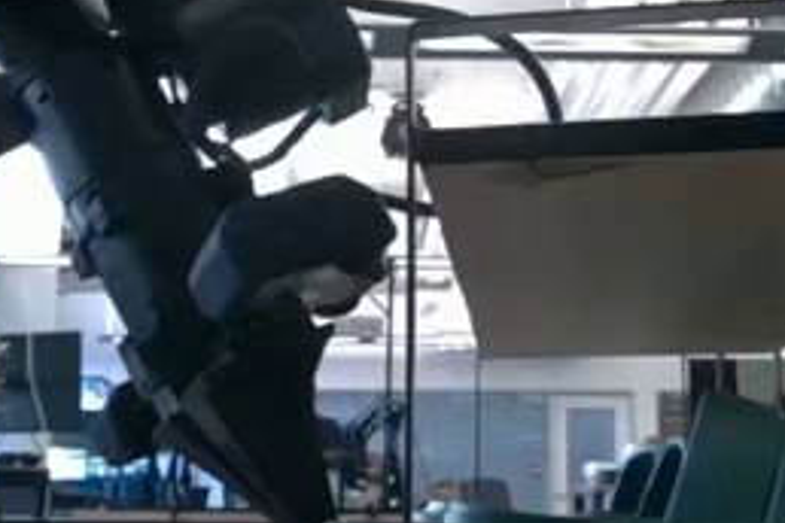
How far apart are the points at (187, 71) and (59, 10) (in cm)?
5.3
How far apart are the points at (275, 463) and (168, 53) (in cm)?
17.2
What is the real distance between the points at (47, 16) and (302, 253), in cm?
16.1
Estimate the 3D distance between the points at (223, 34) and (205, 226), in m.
0.07
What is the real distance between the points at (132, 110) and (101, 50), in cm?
2.7
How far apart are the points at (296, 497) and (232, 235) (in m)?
0.11
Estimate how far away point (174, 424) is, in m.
0.38
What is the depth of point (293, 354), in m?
0.36
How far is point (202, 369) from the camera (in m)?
0.39
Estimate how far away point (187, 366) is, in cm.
39.2
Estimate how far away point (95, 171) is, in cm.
37.0
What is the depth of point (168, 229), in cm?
36.5
